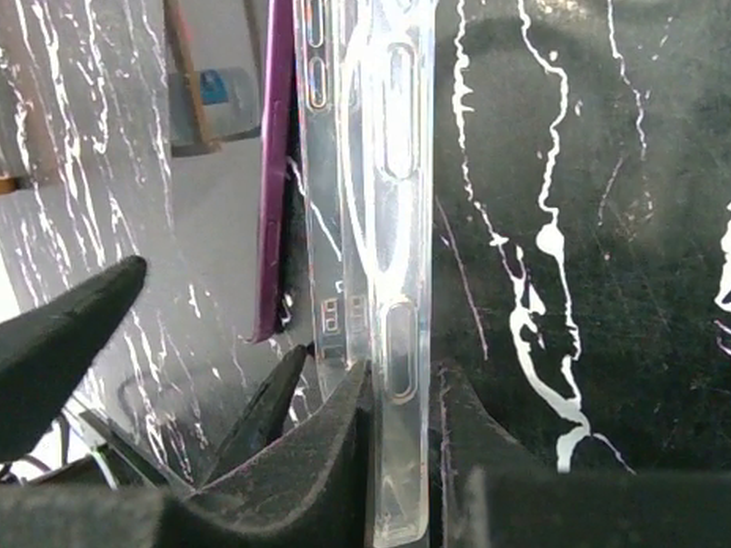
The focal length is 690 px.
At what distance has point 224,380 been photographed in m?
0.316

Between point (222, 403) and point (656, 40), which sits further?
point (222, 403)

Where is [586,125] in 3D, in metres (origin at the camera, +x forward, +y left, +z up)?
(0.124, -0.041, 0.028)

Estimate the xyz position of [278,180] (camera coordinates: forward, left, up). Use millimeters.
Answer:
(220, 27, 29)

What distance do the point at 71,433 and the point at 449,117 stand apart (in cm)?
58.8

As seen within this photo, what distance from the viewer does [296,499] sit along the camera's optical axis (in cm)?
7.5

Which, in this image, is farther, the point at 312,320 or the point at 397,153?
the point at 312,320

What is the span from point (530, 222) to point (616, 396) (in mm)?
40

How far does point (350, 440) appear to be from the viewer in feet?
0.322

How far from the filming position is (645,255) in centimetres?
12.1

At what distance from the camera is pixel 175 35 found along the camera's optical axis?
0.254 m

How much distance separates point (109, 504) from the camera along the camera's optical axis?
0.115ft

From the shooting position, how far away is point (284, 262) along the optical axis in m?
0.236

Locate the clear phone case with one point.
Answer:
(378, 145)

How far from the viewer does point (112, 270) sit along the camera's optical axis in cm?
23.7

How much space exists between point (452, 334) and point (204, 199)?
0.141m

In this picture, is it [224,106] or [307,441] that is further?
[224,106]

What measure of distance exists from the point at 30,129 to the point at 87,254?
0.094m
